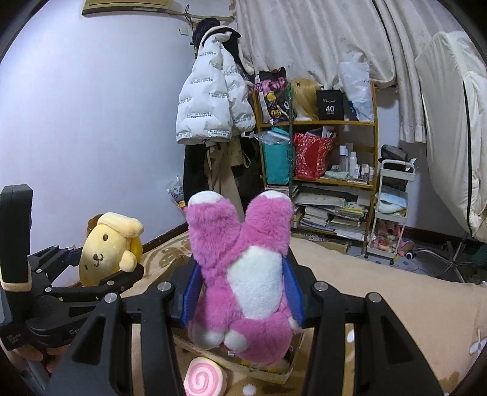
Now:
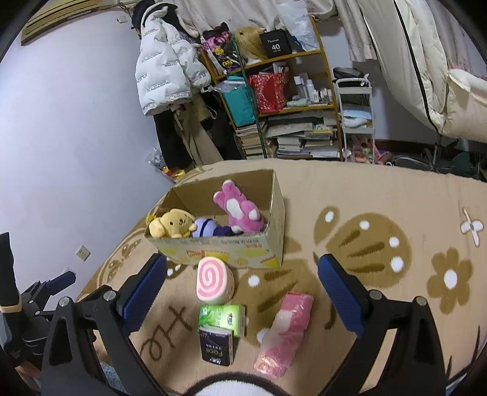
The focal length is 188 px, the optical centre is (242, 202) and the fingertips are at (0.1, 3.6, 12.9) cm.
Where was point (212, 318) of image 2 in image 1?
out of view
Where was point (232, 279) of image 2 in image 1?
[226, 383]
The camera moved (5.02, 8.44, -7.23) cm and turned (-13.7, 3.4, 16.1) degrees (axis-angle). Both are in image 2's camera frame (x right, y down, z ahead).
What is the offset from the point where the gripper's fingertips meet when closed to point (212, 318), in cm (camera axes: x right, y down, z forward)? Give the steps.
Match in image 1: out of view, so can't triangulate
Depth by eye ~ 25.3 cm
Right of the camera ~ -4.7 cm
Down from the camera ~ 18.3 cm
From the fingertips = (right, down, depth) - fingertips = (-4.7, 18.3, 25.3) - (0.1, 3.6, 12.9) = (-4.8, 14.7, 12.4) cm
Would the fingertips close on that exact spot? no
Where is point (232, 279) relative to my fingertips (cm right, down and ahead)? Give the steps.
Match in image 1: (226, 383)
Lens distortion: too large to triangulate
Depth by eye ~ 30.9 cm
Right of the camera ~ -1.7 cm
Down from the camera ~ 13.5 cm
From the fingertips = (right, down, depth) - fingertips = (-1.7, 13.5, 30.9) - (0.1, 3.6, 12.9) = (-1.8, 9.9, 18.0) cm
Would the fingertips close on that exact spot? no
